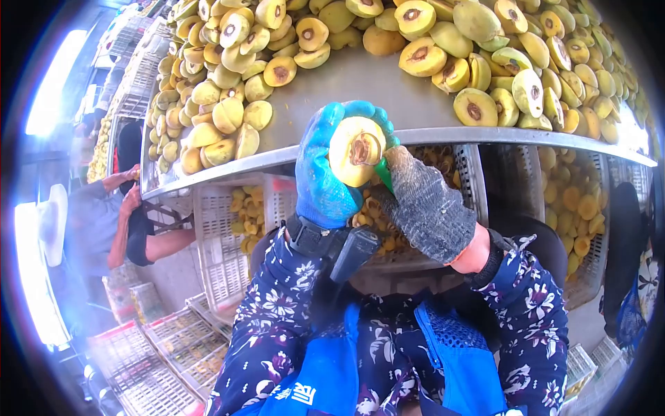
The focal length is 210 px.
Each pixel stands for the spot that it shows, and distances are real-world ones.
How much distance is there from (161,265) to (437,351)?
90.88 inches

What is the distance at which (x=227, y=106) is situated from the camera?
1.036 feet

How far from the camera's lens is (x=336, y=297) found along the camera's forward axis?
0.259 m

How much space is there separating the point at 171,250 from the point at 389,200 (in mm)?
826

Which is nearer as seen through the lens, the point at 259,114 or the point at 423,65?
the point at 423,65

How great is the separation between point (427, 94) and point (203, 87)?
0.438 metres

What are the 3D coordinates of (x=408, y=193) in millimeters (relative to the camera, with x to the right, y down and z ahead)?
(60, -18, 188)

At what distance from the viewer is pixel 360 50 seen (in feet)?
0.983

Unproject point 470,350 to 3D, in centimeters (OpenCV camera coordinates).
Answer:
(12.1, 13.0, 14.3)

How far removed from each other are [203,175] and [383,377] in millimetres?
562

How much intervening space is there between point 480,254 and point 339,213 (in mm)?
149

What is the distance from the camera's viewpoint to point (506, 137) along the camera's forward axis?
0.200m

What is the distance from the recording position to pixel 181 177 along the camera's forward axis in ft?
1.575

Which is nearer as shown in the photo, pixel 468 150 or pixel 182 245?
pixel 468 150

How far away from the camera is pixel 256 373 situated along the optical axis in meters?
0.156

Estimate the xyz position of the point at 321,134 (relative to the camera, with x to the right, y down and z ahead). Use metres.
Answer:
(-0.018, -0.067, 0.172)

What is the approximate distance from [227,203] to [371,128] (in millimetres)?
774

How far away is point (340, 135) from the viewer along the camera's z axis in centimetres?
18.7

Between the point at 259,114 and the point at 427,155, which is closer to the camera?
the point at 259,114

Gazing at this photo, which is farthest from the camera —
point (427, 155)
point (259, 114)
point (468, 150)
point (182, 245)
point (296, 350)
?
point (182, 245)

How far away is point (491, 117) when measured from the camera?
208 millimetres

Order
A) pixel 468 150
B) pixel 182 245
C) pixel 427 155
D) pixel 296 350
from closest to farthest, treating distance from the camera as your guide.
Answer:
pixel 296 350 < pixel 468 150 < pixel 427 155 < pixel 182 245

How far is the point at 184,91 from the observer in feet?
1.249
